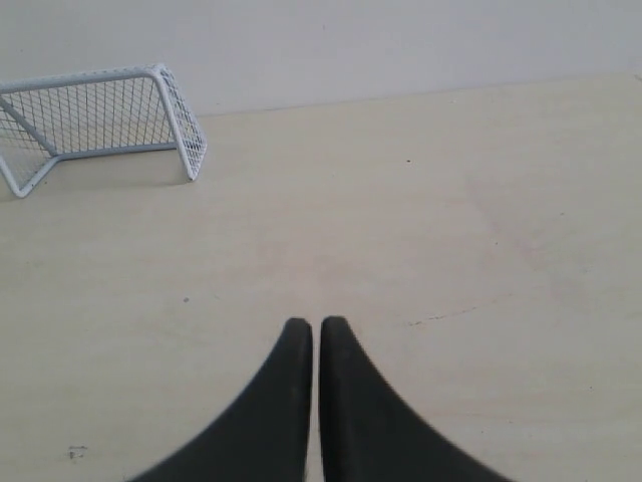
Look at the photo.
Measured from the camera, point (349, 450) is 2.6 inches away.
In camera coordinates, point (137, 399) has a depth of 12.2 inches.
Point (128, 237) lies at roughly 17.9 inches from the camera.
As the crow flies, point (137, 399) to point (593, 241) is 13.5 inches.
